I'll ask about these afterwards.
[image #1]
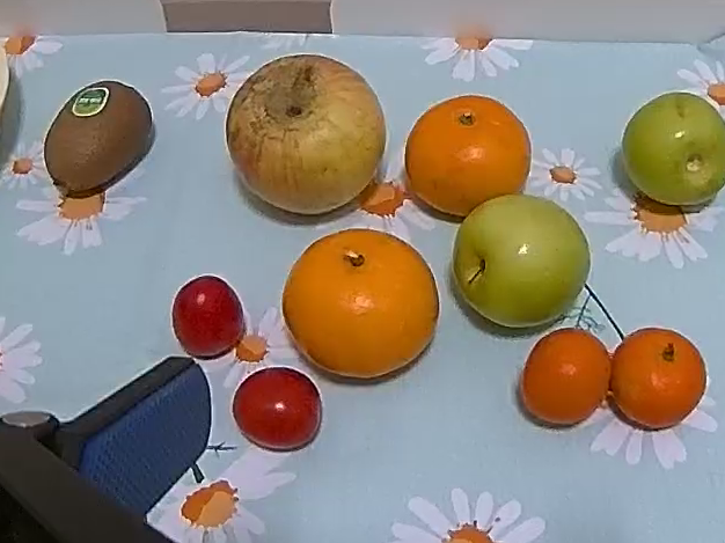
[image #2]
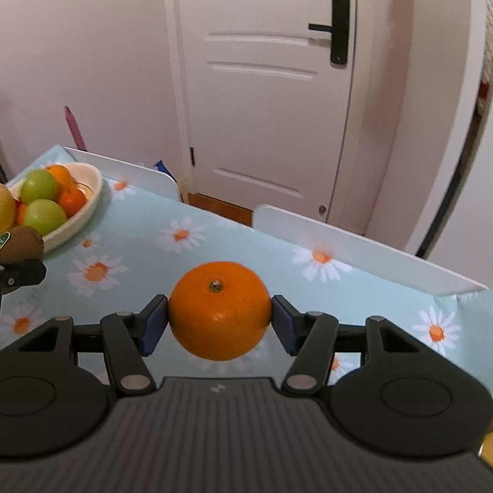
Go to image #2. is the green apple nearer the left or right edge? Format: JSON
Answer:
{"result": "left"}
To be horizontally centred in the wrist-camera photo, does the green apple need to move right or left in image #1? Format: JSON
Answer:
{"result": "left"}
